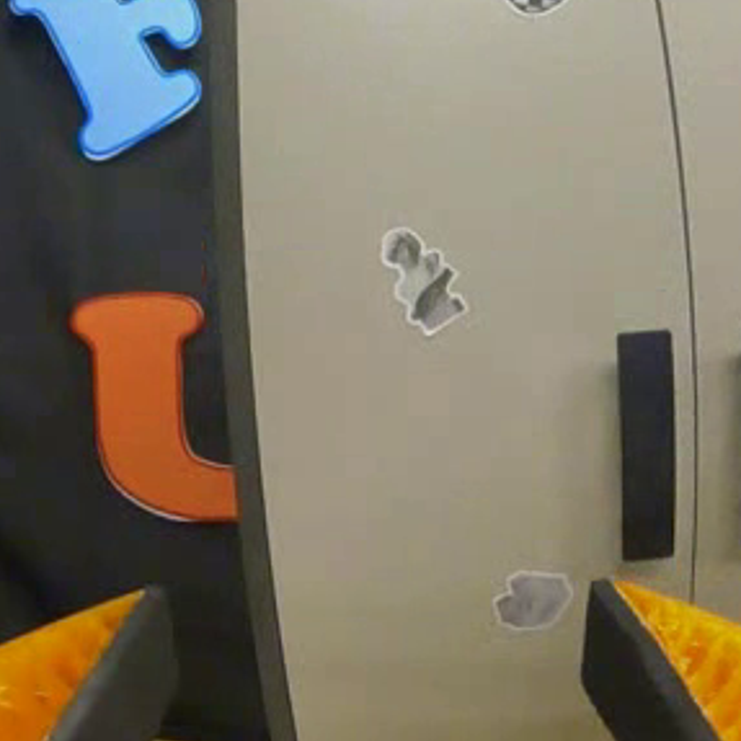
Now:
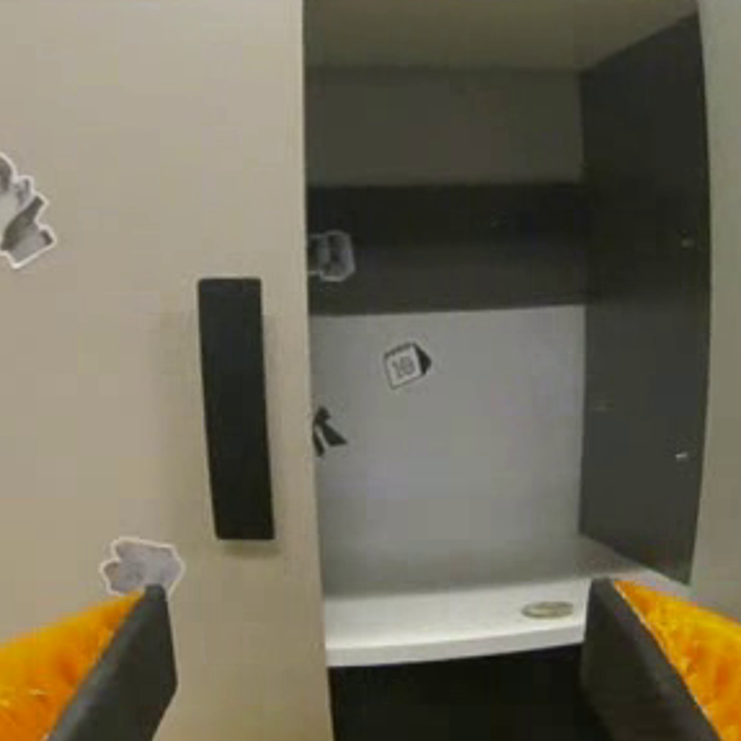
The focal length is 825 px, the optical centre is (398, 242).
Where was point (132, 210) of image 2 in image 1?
[540, 277]
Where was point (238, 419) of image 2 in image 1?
[650, 467]
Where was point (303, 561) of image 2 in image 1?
[679, 585]
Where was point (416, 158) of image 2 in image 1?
hidden
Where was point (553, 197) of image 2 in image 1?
out of view
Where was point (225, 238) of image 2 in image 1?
[623, 300]
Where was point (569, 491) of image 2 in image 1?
out of view
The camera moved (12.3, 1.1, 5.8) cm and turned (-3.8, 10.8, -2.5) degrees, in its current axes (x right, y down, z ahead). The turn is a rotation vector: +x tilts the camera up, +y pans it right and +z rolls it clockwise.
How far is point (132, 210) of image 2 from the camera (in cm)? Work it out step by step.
Match in image 1: (540, 277)
Lens distortion: too large to triangulate
Depth ≈ 39.5 cm
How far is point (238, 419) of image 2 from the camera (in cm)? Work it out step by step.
Match in image 1: (650, 467)
Lens distortion: too large to triangulate
Depth ≈ 37.4 cm
